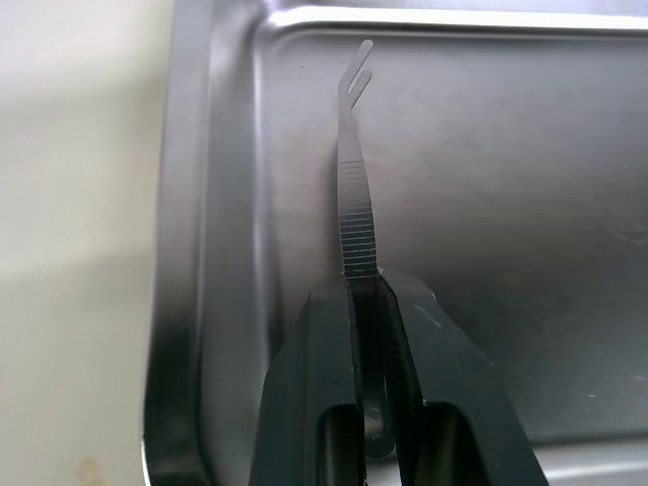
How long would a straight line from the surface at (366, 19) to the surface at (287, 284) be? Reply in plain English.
A string stretched from the surface at (366, 19) to the surface at (287, 284) would measure 124 mm.
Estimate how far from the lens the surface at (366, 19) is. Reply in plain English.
The camera's distance to the surface at (366, 19) comes out to 170 mm.
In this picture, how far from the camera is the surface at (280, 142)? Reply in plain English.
The image puts the surface at (280, 142) at a depth of 142 mm.
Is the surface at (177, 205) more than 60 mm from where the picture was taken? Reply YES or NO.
YES
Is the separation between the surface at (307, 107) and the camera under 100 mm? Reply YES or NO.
NO
